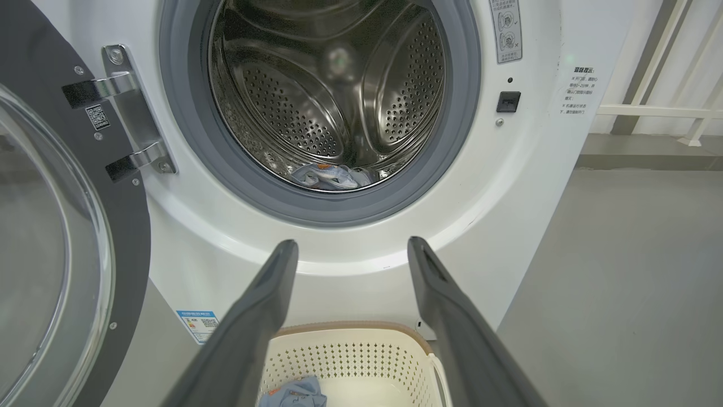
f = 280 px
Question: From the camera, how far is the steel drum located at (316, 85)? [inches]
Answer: The camera is 23.2 inches from the steel drum located at (316, 85).

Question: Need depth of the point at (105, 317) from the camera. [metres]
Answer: Its depth is about 0.246 metres.

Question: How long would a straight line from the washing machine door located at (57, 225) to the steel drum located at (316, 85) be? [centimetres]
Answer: Just about 48.4 centimetres.

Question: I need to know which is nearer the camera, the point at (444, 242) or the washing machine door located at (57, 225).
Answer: Looks like the washing machine door located at (57, 225).

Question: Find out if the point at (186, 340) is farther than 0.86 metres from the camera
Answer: no

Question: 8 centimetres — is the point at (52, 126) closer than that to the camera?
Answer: no

